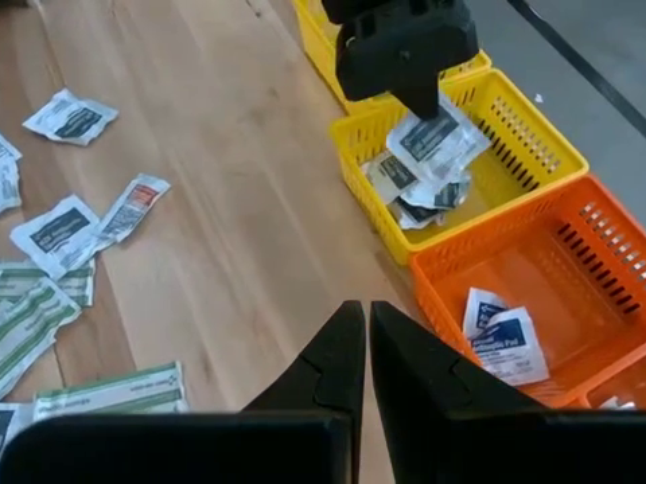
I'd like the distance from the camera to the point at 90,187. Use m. approx. 0.341 m
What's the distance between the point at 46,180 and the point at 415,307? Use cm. approx. 29.9 cm
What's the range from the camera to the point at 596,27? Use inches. approx. 74.1 in
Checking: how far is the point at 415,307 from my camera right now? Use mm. approx. 309 mm
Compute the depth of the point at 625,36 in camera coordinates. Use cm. approx. 186.6 cm
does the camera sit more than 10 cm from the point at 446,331 yes
